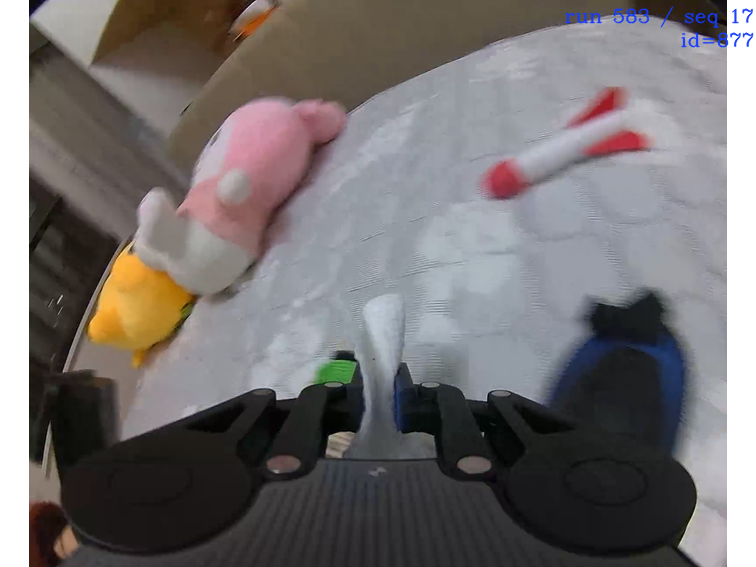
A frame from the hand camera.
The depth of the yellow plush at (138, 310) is 55.7 cm.
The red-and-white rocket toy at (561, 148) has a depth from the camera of 23.9 cm.
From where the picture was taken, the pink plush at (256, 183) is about 49.5 cm away.
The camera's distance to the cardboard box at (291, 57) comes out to 61.4 cm.
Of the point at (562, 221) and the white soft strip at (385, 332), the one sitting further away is the point at (562, 221).
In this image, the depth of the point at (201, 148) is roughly 89.3 cm.
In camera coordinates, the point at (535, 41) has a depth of 40.3 cm.
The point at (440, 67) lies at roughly 55.2 cm from the camera.
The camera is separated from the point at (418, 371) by 25.3 cm.
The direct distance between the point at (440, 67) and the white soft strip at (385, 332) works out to 65.7 cm.
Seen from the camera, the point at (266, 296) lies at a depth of 45.9 cm.
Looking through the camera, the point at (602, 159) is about 23.1 cm away.
